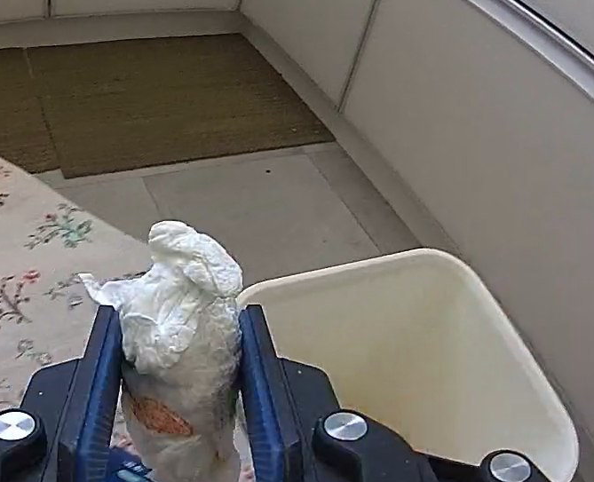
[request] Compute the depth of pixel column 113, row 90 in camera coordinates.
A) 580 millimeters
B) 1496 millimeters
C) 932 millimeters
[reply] C
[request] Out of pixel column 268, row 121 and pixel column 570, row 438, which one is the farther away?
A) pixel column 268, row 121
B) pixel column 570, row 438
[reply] A
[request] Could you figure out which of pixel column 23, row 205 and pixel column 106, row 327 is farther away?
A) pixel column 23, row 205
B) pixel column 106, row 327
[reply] A
